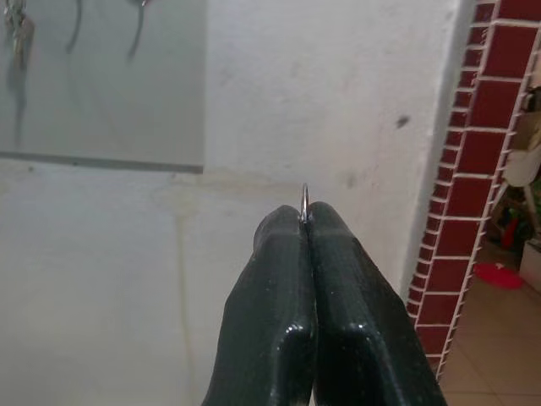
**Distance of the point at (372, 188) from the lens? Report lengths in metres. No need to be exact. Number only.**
0.42

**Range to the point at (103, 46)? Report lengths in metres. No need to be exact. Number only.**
0.37

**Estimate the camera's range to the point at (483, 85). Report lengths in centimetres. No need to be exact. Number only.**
35

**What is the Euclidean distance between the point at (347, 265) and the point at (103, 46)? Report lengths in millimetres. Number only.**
401

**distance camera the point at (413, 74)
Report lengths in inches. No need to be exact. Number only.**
15

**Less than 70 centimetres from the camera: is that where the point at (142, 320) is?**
Yep.

